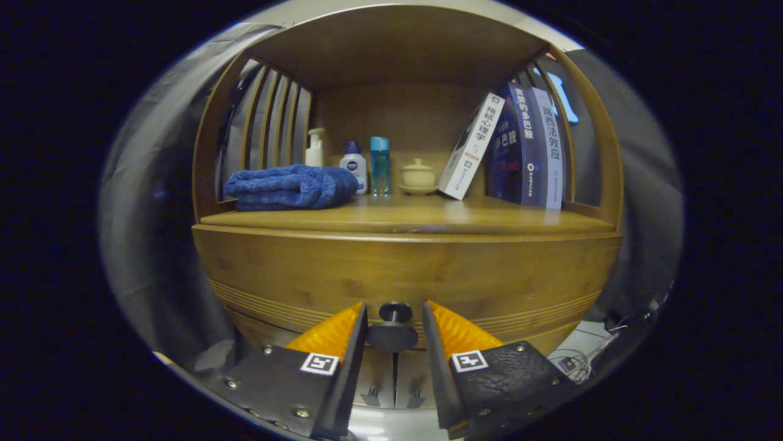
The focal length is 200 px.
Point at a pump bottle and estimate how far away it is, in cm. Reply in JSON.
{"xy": [315, 149], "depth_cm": 40.2}
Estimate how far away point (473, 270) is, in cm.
14.3
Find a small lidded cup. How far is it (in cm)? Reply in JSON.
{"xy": [418, 174], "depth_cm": 37.6}
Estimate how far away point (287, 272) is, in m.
0.155
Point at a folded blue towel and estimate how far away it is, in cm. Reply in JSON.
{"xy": [290, 187], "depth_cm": 20.8}
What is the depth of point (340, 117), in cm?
45.0
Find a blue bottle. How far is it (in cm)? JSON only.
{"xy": [380, 165], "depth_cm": 40.2}
